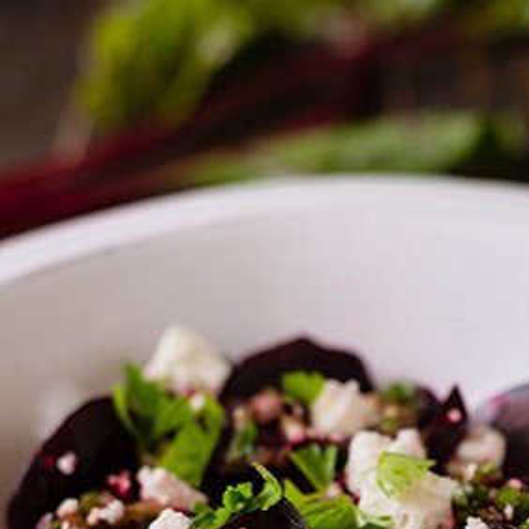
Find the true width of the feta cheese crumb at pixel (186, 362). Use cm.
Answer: 2.1 cm
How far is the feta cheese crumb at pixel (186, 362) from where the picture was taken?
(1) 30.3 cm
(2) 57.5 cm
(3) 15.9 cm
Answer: 2
